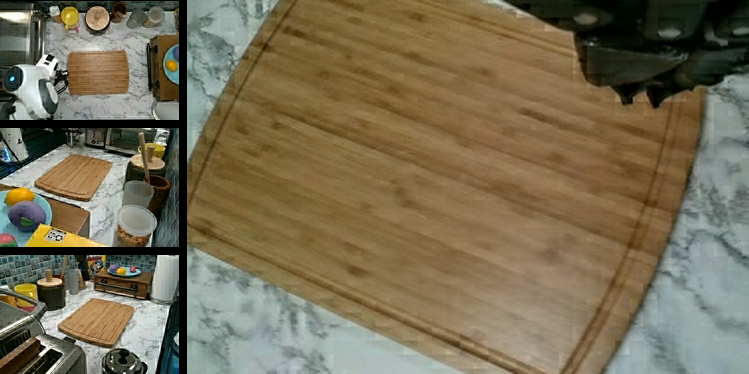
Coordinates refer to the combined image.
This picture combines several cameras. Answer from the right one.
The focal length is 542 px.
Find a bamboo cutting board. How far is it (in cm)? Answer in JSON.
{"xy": [429, 181], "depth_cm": 45.5}
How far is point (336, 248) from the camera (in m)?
0.452
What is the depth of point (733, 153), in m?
0.447
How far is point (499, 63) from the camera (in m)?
0.473
